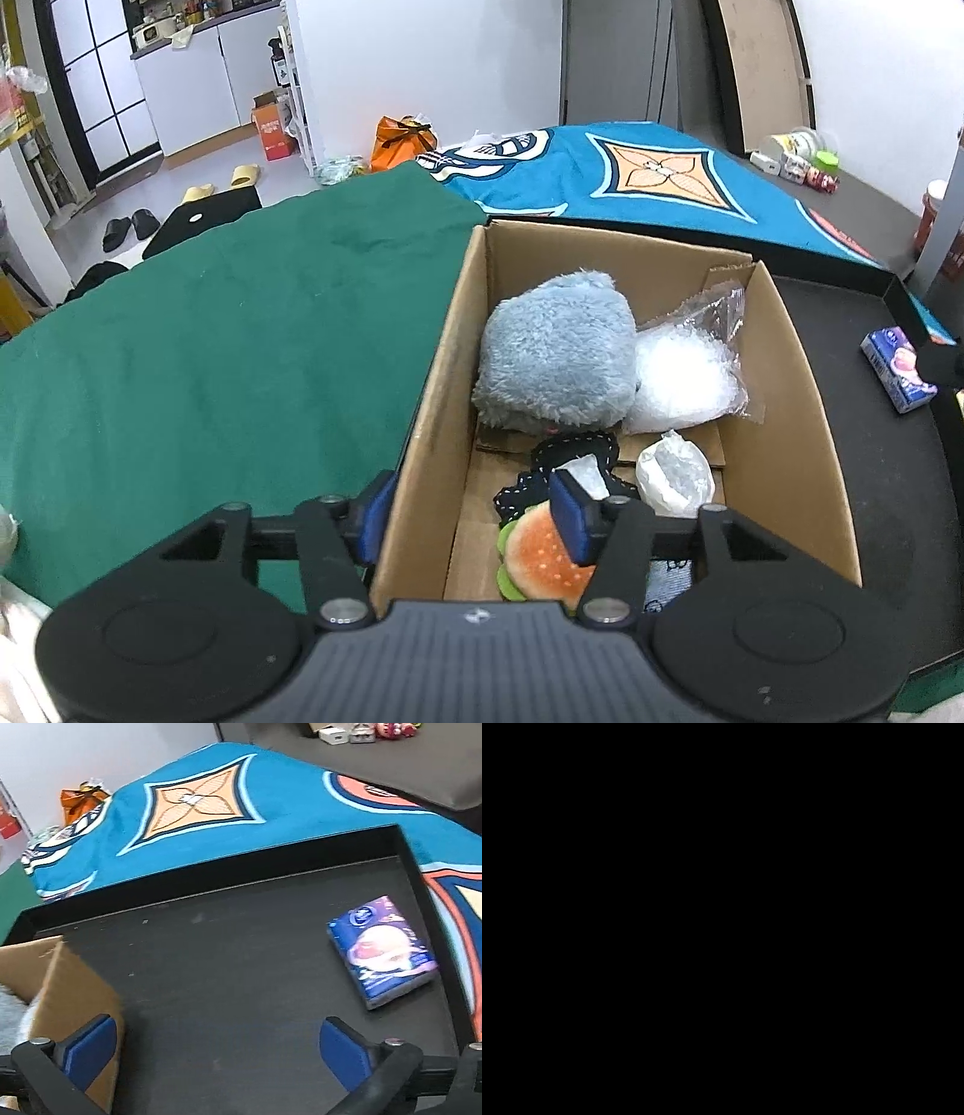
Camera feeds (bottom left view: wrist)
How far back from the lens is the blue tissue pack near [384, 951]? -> Maybe 23.8 centimetres.
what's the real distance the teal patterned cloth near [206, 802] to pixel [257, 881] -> They're about 19.3 centimetres apart.
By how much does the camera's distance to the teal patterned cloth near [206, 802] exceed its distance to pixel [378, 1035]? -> The teal patterned cloth near [206, 802] is farther by 26.1 centimetres.
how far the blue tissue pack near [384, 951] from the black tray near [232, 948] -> ~11.9 centimetres
